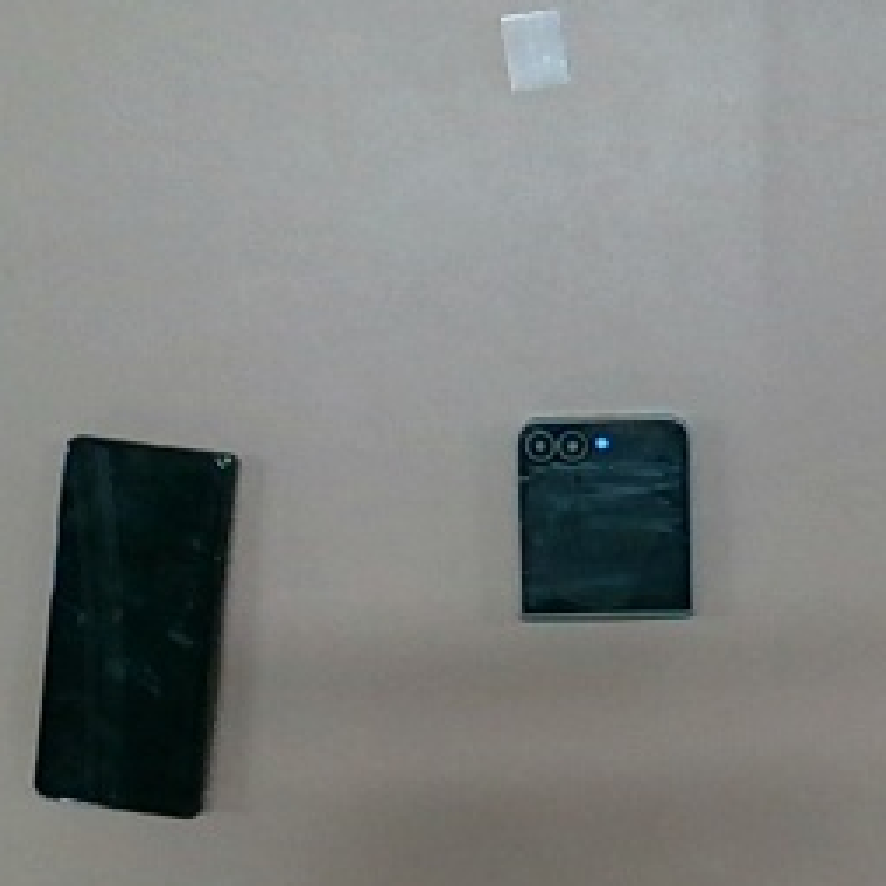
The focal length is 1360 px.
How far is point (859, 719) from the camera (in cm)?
57.9
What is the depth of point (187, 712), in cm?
57.3
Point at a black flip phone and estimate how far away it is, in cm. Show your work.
Position in the image: (600, 478)
Edge pixels: (605, 418), (605, 618)
Size in pixels = 618 - 418 = 200 px
Real size ≈ 8.4 cm
Distance from the camera = focal length × real size / size in pixels = 1360 × 8.4 / 200 = 57.1 cm
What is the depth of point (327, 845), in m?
0.590
